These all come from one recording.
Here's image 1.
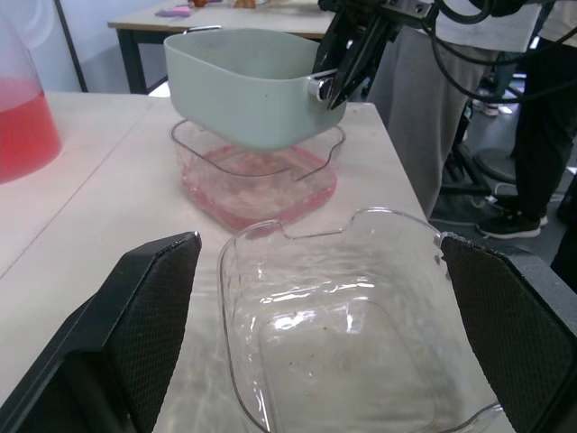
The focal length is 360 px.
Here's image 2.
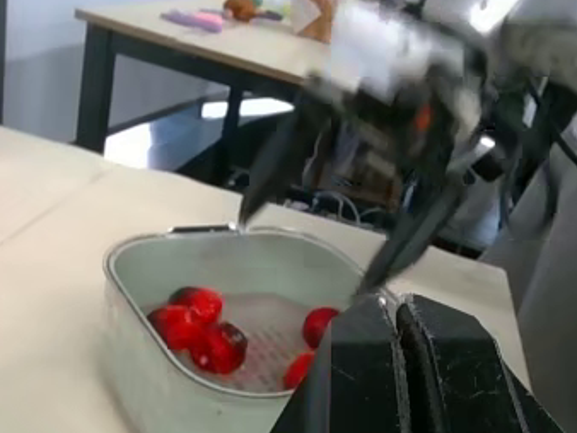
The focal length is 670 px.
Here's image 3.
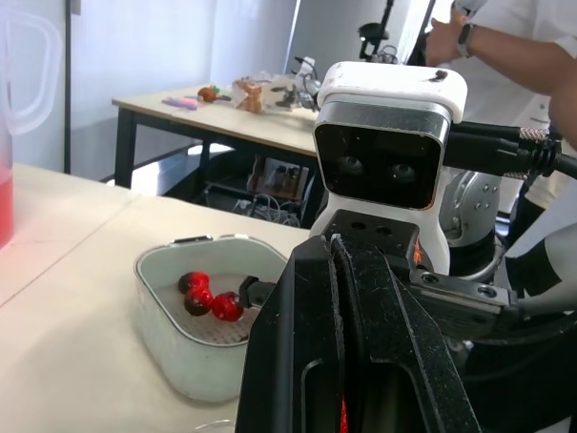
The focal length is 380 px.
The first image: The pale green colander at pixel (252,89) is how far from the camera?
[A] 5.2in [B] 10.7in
B
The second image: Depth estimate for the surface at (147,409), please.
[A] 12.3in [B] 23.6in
A
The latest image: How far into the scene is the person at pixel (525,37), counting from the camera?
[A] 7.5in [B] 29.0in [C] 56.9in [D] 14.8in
B
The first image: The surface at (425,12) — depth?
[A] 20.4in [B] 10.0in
B
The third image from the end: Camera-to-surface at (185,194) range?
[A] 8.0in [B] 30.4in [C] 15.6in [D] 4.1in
C
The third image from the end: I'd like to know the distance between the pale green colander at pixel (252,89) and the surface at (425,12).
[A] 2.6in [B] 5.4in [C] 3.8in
B
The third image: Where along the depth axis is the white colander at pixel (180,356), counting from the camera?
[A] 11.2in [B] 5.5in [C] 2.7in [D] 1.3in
A
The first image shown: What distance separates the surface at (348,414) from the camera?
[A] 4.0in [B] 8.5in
B
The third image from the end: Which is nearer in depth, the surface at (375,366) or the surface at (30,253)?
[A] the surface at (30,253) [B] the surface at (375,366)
B
